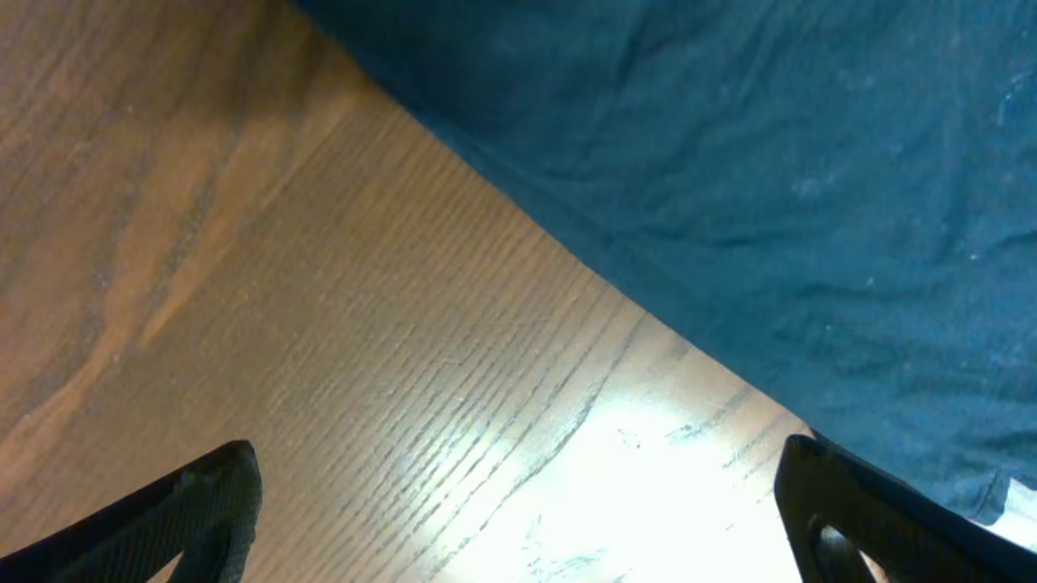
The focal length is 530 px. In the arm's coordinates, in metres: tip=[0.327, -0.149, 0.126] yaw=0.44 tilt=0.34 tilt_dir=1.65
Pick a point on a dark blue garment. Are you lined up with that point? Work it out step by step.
Dark blue garment: at (765, 151)
Where the gripper would land: (476, 337)
Error right in the image ≈ 0.115 m
Error up in the image ≈ 0.077 m
Image right, in the arm's axes = (cos(yaw), sin(yaw)) = (cos(0.44), sin(0.44)) = (0.905, 0.426)
Image up, in the arm's axes = (-sin(yaw), cos(yaw)) = (-0.426, 0.905)
Move = error right × image right + error up × image up = 0.115 × (0.905, 0.426) + 0.077 × (-0.426, 0.905) = (0.071, 0.119) m
New position = tip + move = (0.327, -0.149) + (0.071, 0.119) = (0.398, -0.030) m
Length of the move = √(0.071² + 0.119²) = 0.139 m
Lined up (within 0.02 m)? 0.139 ≥ 0.02, so no
